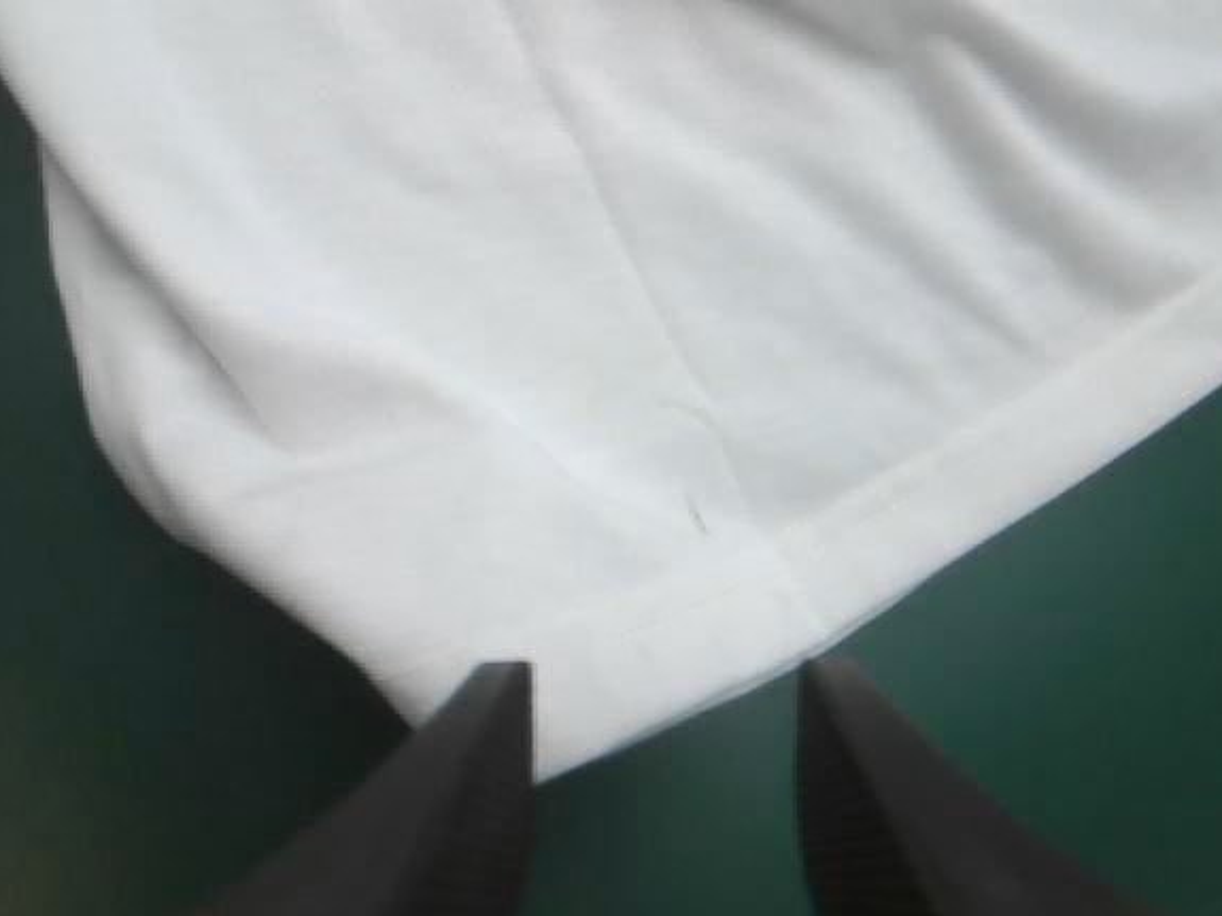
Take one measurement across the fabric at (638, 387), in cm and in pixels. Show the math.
Physical size ≈ 22.0 cm
Edge pixels: (83, 387), (1212, 387)
Apparent size = 1212 - 83 = 1129 px
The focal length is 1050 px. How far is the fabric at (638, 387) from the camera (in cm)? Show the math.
Distance = focal length · physical size / apparent size = 1050 · 22.0 / 1129 = 20.5 cm
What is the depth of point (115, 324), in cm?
16.7
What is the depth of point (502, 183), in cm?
20.0
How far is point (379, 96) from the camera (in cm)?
19.4
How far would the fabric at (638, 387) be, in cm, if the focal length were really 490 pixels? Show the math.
Distance = focal length · physical size / apparent size = 490 · 22.0 / 1129 = 9.5 cm
